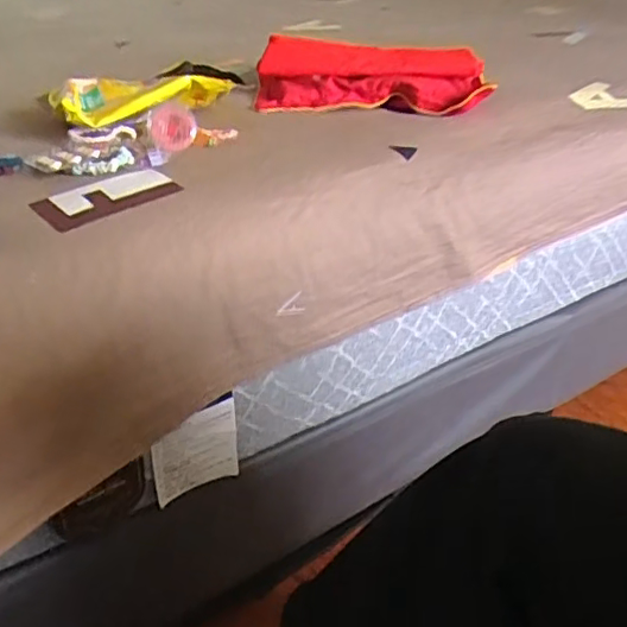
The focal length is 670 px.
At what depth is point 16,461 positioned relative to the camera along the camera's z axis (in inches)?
17.34

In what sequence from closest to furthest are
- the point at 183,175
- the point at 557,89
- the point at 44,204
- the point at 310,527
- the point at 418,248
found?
the point at 44,204
the point at 183,175
the point at 418,248
the point at 310,527
the point at 557,89

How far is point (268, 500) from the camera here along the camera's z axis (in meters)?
0.683

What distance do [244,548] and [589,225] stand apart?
54.4 cm

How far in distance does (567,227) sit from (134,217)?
1.669 ft

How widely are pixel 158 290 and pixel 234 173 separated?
0.517ft

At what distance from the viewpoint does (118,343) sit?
48.0 centimetres

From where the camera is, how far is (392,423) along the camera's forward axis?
0.762 m

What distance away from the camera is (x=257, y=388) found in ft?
1.934

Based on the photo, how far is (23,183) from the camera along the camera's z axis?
553mm

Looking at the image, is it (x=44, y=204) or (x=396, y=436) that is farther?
(x=396, y=436)

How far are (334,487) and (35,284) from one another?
42.0 cm

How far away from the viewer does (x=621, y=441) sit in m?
0.441

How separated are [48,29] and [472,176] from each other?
76.0cm

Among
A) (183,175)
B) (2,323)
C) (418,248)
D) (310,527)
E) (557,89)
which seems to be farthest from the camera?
(557,89)

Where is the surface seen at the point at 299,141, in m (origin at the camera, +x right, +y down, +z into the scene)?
(-0.014, -0.172, 0.673)

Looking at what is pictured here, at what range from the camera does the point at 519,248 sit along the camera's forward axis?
0.735 meters

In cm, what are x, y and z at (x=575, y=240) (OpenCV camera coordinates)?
(31.3, -8.7, 80.3)

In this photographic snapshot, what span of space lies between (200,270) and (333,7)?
1.217 metres

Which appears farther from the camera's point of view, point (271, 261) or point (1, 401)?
point (271, 261)

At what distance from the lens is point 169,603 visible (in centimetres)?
65.9

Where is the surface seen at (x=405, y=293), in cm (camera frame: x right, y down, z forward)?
(9.1, -1.9, 66.1)

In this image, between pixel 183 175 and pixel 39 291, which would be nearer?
pixel 39 291
